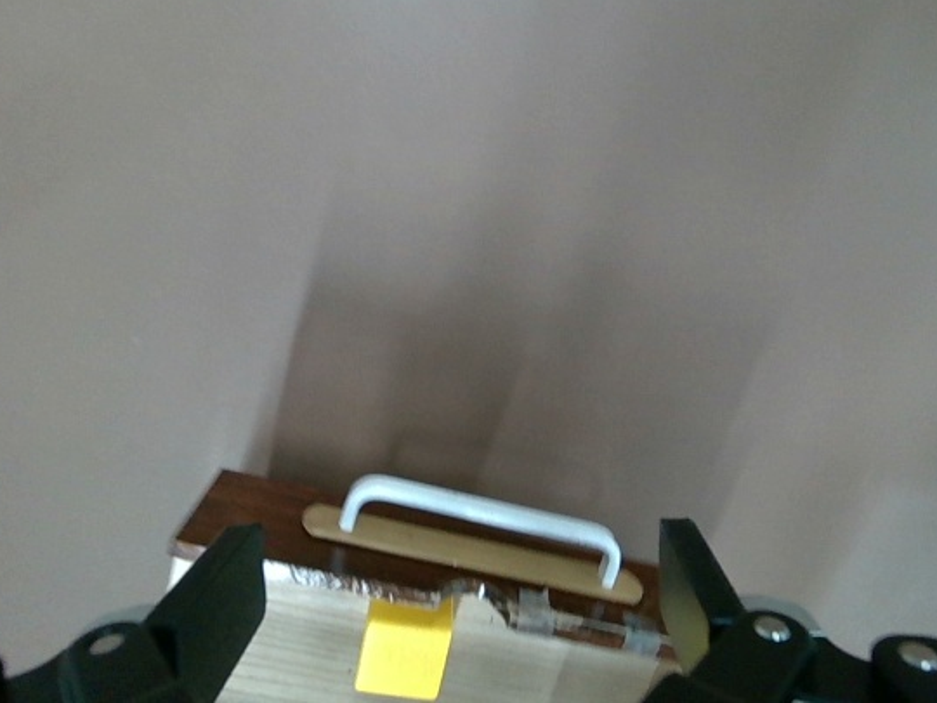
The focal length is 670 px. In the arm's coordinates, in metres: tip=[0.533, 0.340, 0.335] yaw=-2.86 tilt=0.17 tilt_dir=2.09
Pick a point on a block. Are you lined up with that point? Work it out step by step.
Block: at (406, 650)
Spot straight below the gripper: (467, 242)
Gap right in the image ≈ -0.038 m
Gap up in the image ≈ -0.197 m
Image right, in the arm's axes = (cos(yaw), sin(yaw)) = (cos(-2.86), sin(-2.86)) = (-0.961, -0.278)
Image up, in the arm's axes = (-sin(yaw), cos(yaw)) = (0.278, -0.961)
Move = gap right × image right + gap up × image up = -0.038 × (-0.961, -0.278) + (-0.197) × (0.278, -0.961) = (-0.018, 0.200) m
New position = tip + move = (0.533, 0.340) + (-0.018, 0.200) = (0.515, 0.540) m
Length of the move = √((-0.018)² + 0.200²) = 0.201 m
Lined up (within 0.02 m)? 0.201 ≥ 0.02, so no
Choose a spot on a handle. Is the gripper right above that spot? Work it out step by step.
Handle: at (479, 507)
Spot straight below the gripper: (467, 242)
Gap right in the image ≈ 0.004 m
Gap up in the image ≈ -0.125 m
Image right, in the arm's axes = (cos(yaw), sin(yaw)) = (cos(-2.86), sin(-2.86)) = (-0.961, -0.278)
Image up, in the arm's axes = (-sin(yaw), cos(yaw)) = (0.278, -0.961)
Move = gap right × image right + gap up × image up = 0.004 × (-0.961, -0.278) + (-0.125) × (0.278, -0.961) = (-0.039, 0.119) m
New position = tip + move = (0.533, 0.340) + (-0.039, 0.119) = (0.494, 0.459) m
Length of the move = √((-0.039)² + 0.119²) = 0.125 m
Lined up (within 0.02 m)? 0.125 ≥ 0.02, so no
